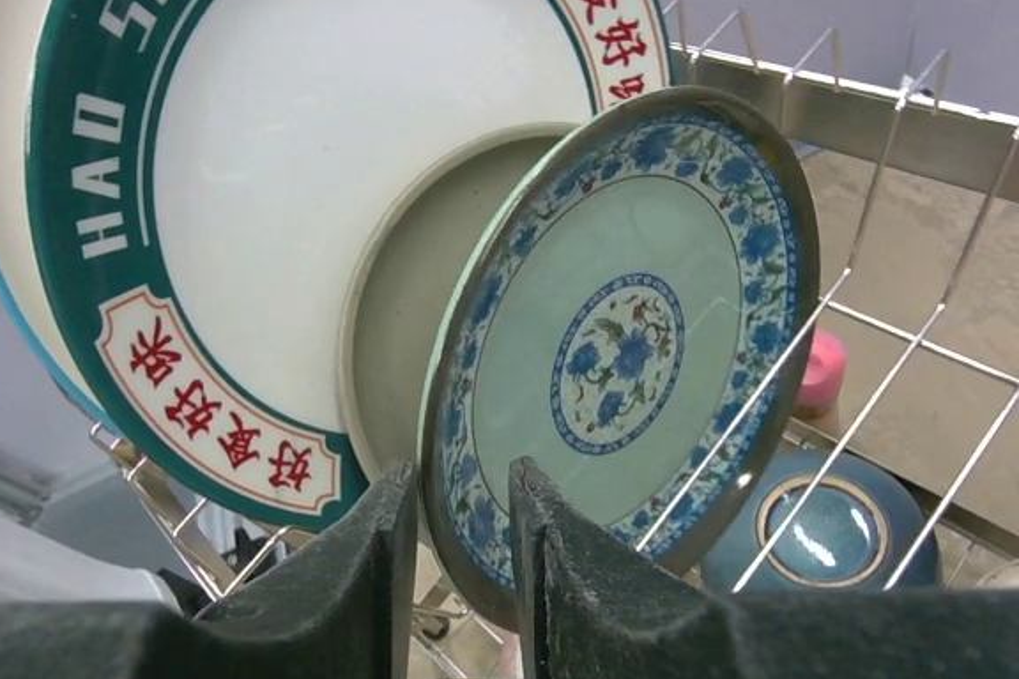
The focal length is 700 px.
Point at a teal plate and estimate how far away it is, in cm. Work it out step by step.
Location: (639, 283)
Opposite edges: (439, 553), (763, 119)
Size in the image = √((763 - 439)² + (553 - 119)²) = 542 px
True size ≈ 14.7 cm
Depth = focal length · true size / size in the image = 700 · 14.7 / 542 = 19.0 cm
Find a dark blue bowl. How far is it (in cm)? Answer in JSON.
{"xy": [860, 524], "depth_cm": 38.5}
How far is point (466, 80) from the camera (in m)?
0.196
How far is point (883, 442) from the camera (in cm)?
50.5
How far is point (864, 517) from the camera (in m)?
0.388
